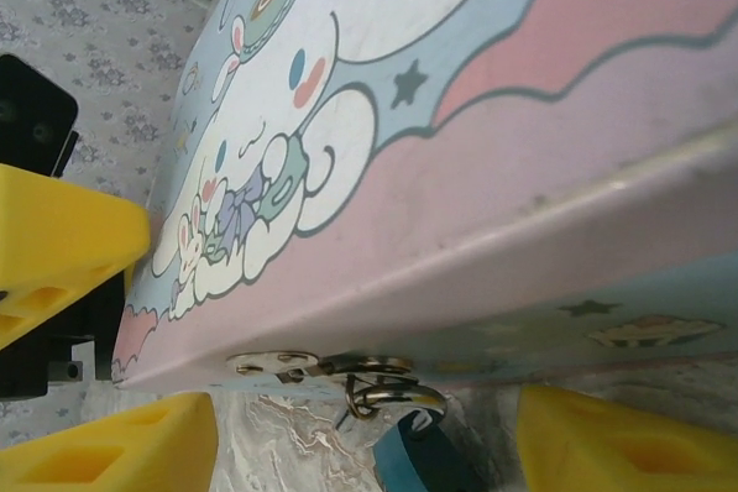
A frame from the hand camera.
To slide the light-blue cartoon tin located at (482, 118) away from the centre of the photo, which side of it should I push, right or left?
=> left
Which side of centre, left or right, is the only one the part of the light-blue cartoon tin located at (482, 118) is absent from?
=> left
